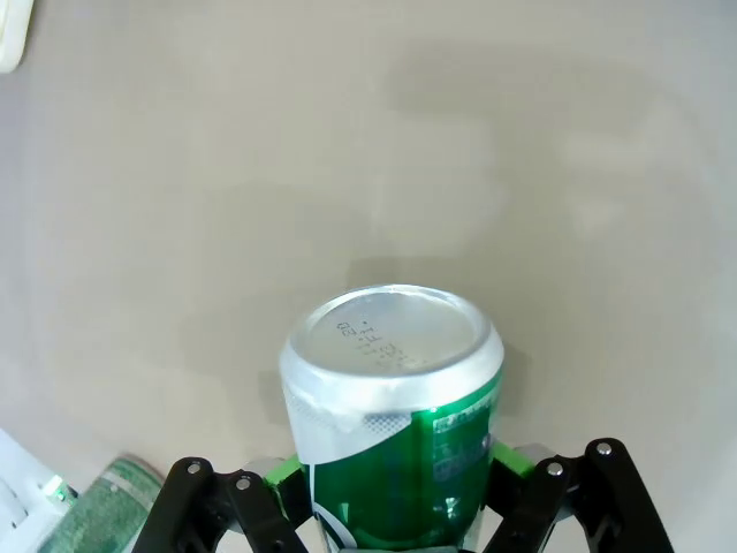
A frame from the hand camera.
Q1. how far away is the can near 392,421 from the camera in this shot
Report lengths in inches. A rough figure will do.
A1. around 3 in

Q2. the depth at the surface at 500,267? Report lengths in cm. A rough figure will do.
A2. around 13 cm

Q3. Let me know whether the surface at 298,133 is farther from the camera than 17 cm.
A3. no

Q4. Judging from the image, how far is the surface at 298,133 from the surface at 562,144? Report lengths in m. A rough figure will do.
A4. around 0.08 m

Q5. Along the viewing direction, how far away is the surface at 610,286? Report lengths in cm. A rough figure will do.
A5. around 12 cm

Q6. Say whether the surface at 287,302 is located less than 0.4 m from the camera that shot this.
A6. yes

